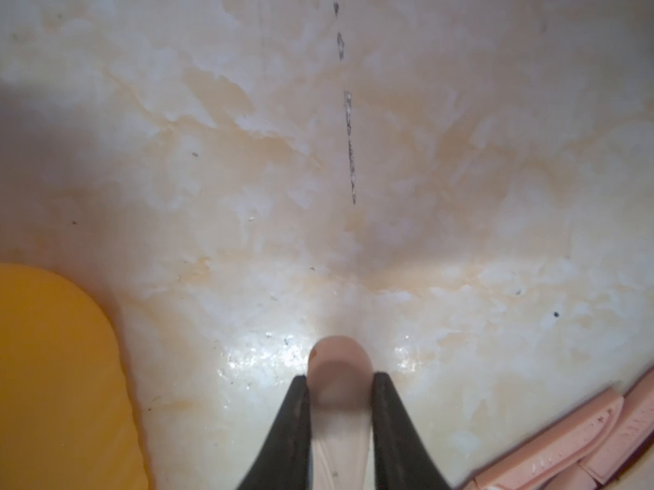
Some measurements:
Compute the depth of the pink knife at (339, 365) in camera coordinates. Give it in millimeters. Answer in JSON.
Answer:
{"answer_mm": 91}
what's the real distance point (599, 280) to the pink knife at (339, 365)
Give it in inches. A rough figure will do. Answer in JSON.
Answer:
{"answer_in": 5}
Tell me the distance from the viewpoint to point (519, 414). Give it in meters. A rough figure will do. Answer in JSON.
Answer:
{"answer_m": 0.15}
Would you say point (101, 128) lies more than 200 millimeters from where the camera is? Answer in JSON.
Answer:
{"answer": false}
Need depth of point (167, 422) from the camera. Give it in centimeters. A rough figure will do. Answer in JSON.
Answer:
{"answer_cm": 15}
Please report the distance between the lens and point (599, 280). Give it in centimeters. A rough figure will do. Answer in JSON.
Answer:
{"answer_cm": 13}
